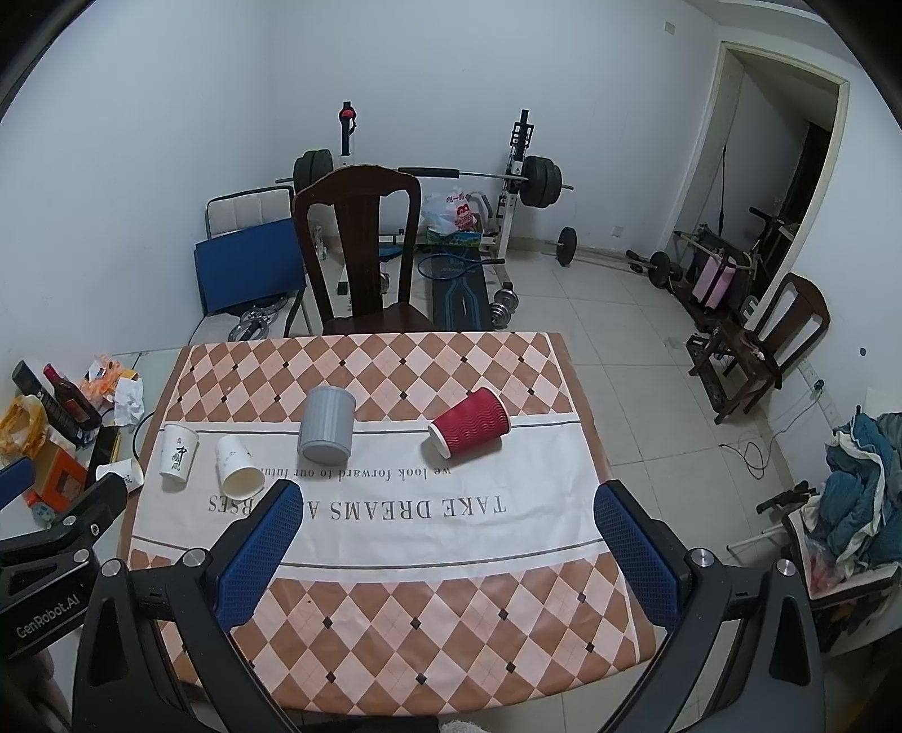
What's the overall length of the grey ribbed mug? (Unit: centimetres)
About 12.4 cm.
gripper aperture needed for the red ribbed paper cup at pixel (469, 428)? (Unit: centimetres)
About 7.8 cm.
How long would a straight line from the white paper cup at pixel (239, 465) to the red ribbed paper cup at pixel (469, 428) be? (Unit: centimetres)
About 35.2 cm.
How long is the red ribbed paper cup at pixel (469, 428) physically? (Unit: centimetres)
About 12.0 cm.
